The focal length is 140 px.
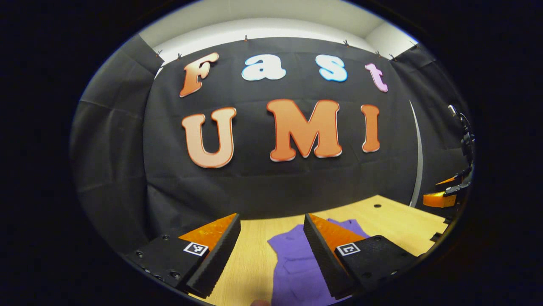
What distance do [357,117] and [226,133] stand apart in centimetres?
67.5

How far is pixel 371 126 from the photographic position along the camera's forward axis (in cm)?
58.3

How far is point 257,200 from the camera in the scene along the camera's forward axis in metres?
0.663

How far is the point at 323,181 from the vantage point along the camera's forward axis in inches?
26.48

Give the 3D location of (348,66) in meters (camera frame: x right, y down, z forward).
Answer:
(0.467, -0.609, 0.531)

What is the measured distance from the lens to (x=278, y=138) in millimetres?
608

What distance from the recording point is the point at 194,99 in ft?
1.828

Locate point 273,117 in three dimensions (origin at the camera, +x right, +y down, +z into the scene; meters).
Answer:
(0.015, -0.210, 0.604)

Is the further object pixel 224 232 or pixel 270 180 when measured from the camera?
pixel 270 180

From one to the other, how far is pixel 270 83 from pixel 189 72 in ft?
1.602

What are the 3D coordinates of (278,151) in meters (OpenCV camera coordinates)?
(0.036, -0.026, 0.619)

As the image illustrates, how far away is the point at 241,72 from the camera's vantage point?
0.548 metres

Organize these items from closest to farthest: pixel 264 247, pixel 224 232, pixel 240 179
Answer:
pixel 224 232, pixel 264 247, pixel 240 179

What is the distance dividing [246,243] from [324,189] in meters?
0.507

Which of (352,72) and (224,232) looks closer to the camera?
(224,232)

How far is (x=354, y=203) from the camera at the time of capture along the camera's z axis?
0.712m

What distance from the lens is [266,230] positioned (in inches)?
23.69

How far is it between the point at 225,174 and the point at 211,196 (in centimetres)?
16.7

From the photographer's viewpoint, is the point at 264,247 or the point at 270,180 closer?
the point at 264,247

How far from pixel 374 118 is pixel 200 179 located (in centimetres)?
102.4

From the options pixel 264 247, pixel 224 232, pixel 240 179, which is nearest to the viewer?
pixel 224 232

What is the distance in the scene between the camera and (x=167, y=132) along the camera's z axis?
22.19 inches

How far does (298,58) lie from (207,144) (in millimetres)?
682
